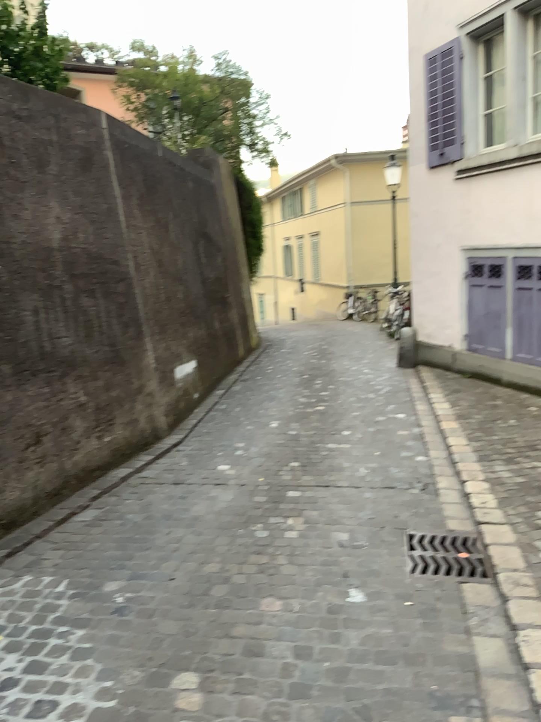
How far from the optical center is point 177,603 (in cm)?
266

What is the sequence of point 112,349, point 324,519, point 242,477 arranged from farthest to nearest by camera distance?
point 112,349
point 242,477
point 324,519

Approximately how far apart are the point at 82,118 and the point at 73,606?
11.3ft

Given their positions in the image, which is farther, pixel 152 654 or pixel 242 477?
pixel 242 477

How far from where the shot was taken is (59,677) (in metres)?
2.21

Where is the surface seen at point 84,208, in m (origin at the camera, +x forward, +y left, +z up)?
(4.48, 1.39, 1.11)

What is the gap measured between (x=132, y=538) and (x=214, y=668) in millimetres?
1266

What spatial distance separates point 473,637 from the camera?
235 centimetres

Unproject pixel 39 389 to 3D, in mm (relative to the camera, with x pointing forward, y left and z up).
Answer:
(3807, 1462, -191)

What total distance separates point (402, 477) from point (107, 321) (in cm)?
248

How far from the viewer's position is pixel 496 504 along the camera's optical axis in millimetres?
3545

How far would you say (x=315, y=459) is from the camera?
4.55m

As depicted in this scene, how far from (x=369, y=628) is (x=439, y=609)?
1.10 ft

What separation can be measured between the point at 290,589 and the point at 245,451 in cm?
213

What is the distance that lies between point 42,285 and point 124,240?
120 centimetres

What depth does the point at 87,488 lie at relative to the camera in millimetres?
4090

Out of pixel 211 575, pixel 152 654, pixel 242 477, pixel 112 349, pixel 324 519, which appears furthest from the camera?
pixel 112 349

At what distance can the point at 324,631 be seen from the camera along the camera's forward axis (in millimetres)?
2418

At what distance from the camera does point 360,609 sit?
256cm

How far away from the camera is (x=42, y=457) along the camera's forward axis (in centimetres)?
376

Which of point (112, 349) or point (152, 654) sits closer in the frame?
point (152, 654)

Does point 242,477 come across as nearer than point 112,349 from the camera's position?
Yes

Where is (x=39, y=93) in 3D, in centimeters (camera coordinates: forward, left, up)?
(401, 154, 176)
